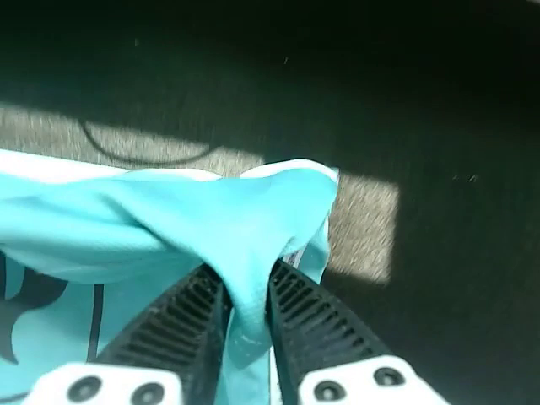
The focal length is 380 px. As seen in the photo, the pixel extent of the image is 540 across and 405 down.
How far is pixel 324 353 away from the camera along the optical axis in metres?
0.09

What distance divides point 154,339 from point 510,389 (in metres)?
0.26

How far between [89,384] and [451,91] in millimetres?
293

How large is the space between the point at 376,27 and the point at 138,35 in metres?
0.17

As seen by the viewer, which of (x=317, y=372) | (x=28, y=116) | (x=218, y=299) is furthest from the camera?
(x=28, y=116)

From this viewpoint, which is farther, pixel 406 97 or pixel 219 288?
pixel 406 97

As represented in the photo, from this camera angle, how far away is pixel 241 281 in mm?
118

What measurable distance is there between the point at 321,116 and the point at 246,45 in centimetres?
7.1

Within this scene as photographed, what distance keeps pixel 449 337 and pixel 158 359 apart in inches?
8.84

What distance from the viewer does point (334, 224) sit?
251 millimetres

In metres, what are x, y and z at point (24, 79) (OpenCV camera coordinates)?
(-0.150, -0.073, 0.239)

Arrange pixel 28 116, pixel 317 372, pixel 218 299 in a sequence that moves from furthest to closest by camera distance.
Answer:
1. pixel 28 116
2. pixel 218 299
3. pixel 317 372

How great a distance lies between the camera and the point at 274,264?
0.411 ft

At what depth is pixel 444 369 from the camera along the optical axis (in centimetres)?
24.3

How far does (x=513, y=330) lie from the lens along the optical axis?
0.841 ft

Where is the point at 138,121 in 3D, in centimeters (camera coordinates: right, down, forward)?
(-8.1, -4.8, 24.5)

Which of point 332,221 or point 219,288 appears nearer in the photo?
point 219,288

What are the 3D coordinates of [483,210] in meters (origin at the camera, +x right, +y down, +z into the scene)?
(0.152, 0.010, 0.270)

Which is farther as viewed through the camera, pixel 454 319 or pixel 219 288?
pixel 454 319

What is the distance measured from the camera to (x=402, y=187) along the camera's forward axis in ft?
0.87

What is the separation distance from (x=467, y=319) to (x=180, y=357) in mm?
231

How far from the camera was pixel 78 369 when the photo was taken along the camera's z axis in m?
0.08

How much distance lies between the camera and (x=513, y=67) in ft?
0.97
